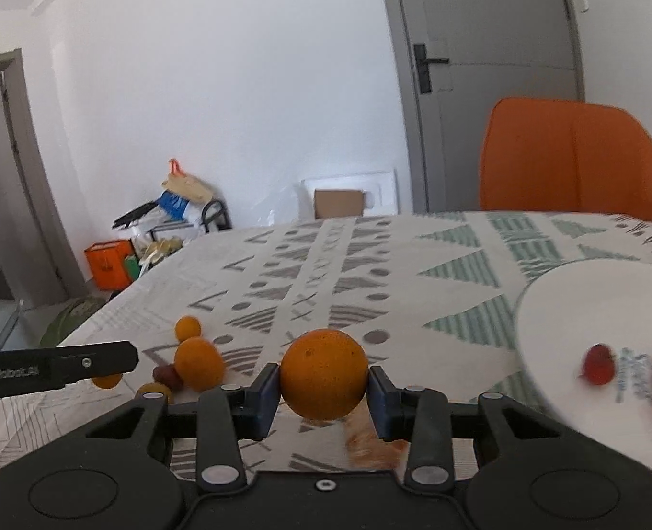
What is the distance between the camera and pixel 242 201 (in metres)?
1.913

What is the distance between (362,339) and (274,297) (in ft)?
0.354

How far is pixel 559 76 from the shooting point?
1203mm

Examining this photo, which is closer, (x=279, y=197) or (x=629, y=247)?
(x=629, y=247)

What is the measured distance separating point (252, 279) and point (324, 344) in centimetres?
27.3

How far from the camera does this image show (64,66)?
5.626 ft

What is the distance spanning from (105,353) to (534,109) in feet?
2.630

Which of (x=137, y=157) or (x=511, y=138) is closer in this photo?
(x=511, y=138)

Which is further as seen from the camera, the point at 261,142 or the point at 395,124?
the point at 261,142

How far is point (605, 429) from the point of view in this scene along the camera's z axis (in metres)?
0.138

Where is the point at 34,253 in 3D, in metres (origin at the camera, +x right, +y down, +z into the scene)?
(-2.335, -0.133, 2.161)

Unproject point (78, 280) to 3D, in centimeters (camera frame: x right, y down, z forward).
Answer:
(-190.8, 9.1, 228.5)

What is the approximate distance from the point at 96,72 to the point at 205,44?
864mm

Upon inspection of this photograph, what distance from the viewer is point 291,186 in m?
1.654

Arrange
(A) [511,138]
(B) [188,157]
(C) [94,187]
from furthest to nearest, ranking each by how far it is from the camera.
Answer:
1. (C) [94,187]
2. (B) [188,157]
3. (A) [511,138]

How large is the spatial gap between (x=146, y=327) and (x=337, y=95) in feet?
4.929

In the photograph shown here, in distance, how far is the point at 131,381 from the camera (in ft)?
0.837

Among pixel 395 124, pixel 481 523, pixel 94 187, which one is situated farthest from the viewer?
pixel 94 187

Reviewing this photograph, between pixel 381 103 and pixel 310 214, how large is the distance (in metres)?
0.638

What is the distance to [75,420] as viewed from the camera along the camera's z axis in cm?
21.6

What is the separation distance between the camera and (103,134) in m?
1.904

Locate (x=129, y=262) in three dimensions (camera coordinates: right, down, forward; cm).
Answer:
(-126.9, -2.9, 207.2)

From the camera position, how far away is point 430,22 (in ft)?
4.168
